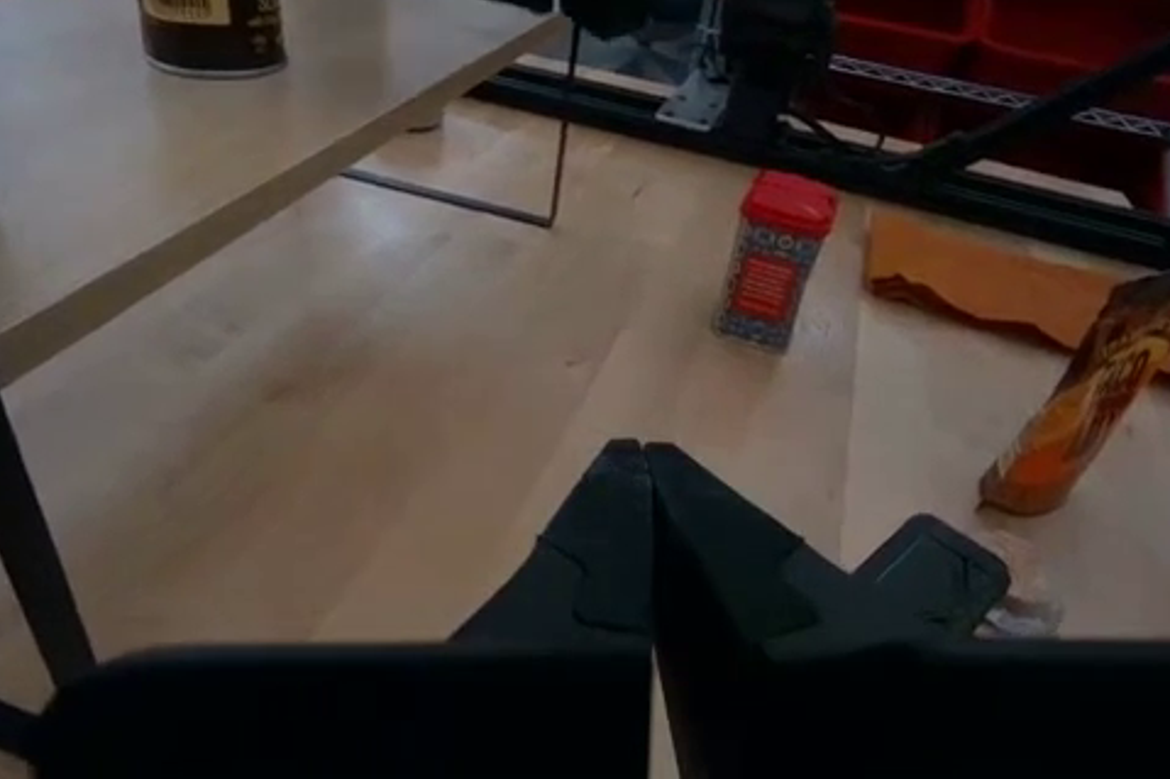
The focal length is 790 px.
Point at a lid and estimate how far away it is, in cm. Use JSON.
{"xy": [792, 203], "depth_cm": 41.1}
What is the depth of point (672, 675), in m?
0.09
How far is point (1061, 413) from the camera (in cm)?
31.8
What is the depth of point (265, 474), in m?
0.32
